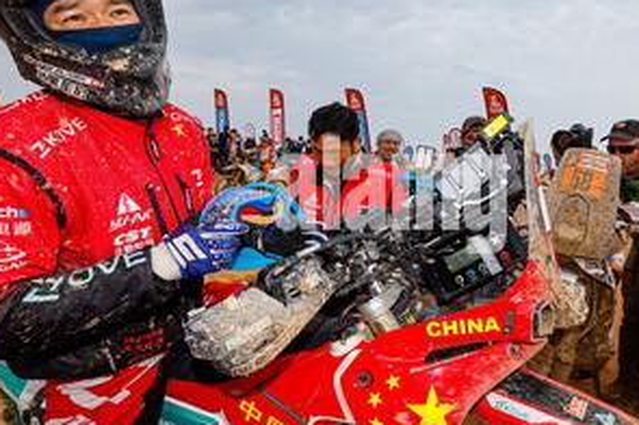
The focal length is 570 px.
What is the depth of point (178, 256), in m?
1.031
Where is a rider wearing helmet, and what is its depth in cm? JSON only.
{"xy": [85, 200], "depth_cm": 113.1}
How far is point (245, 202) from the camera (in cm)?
107.1
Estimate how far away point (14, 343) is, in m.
0.942
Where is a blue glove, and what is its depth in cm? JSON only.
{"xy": [200, 250], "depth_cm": 103.2}
